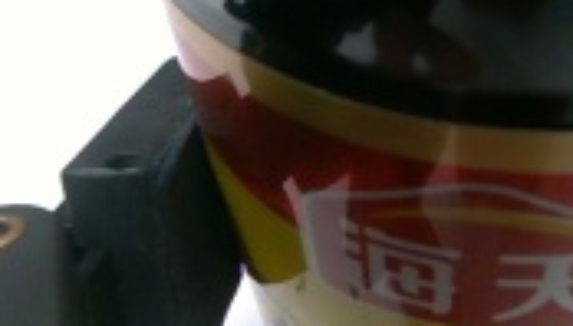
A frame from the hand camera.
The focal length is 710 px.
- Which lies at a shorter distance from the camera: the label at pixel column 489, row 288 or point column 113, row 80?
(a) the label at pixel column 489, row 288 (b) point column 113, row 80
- a
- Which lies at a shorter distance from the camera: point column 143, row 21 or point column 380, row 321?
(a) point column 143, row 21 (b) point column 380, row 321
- b
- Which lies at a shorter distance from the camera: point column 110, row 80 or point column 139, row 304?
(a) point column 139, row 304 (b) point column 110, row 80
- a
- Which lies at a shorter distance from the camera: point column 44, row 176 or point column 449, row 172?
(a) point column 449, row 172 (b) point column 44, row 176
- a
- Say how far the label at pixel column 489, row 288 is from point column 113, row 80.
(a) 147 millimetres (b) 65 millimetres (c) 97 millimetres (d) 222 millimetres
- d
